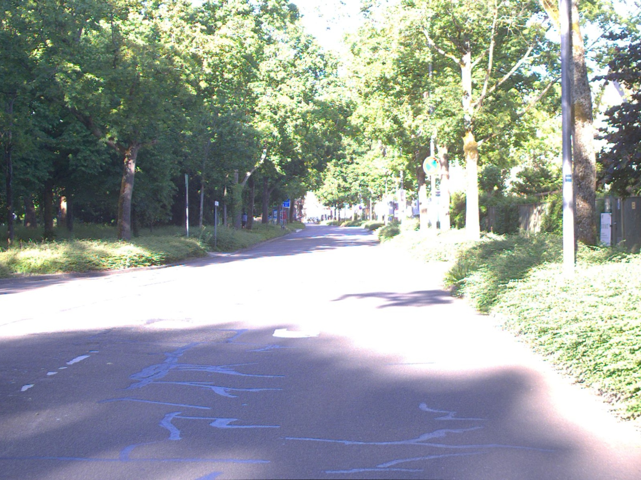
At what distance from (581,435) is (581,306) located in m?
4.01

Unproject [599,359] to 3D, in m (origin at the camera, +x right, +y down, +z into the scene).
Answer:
(2.31, 0.99, 11.35)

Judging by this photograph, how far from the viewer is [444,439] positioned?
9410 mm

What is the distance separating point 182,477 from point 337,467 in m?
0.95

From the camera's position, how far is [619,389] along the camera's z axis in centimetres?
1060

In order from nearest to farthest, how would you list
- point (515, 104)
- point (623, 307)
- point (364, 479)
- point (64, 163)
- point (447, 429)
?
point (364, 479), point (447, 429), point (623, 307), point (515, 104), point (64, 163)

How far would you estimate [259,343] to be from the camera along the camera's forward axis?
15.7m

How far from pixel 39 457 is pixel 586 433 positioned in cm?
376

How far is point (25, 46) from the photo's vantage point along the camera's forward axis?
4611cm

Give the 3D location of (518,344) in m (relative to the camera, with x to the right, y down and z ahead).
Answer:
(2.24, 1.17, 15.52)

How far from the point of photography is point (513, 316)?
1729 cm

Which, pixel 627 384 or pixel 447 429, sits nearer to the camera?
pixel 447 429

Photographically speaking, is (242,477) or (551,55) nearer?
(242,477)

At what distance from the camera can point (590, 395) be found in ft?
36.8

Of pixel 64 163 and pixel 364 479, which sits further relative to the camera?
pixel 64 163

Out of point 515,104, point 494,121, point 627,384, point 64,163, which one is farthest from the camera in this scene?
point 64,163

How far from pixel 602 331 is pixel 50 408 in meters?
4.72

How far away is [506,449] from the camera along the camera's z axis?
8.79m

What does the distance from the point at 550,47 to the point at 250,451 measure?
35.7 meters

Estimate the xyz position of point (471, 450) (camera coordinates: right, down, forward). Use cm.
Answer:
(96, 133, 870)

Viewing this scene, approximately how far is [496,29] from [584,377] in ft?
98.1

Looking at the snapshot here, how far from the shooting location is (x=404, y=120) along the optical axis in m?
64.2

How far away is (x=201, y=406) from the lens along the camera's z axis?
34.7ft
